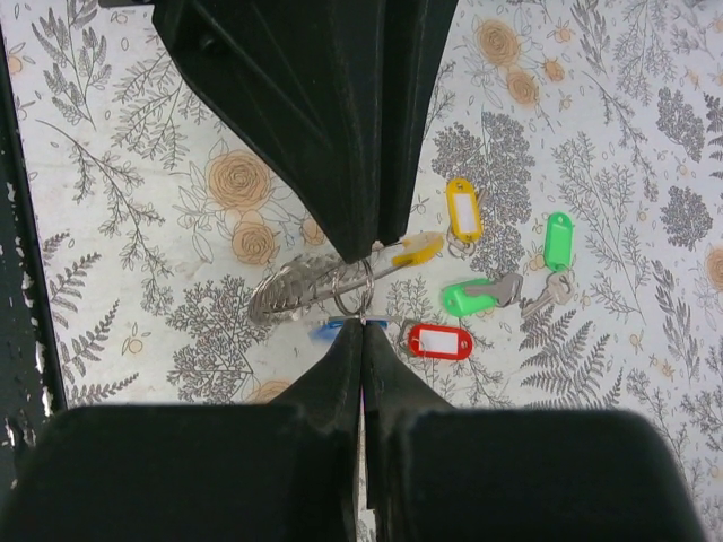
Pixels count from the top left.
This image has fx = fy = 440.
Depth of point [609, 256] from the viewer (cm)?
35.9

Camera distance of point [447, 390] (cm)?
30.3

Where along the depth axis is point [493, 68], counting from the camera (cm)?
34.6

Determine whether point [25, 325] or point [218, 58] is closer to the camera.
point [218, 58]

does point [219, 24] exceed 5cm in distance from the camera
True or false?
True

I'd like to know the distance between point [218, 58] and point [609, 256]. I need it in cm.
34.1

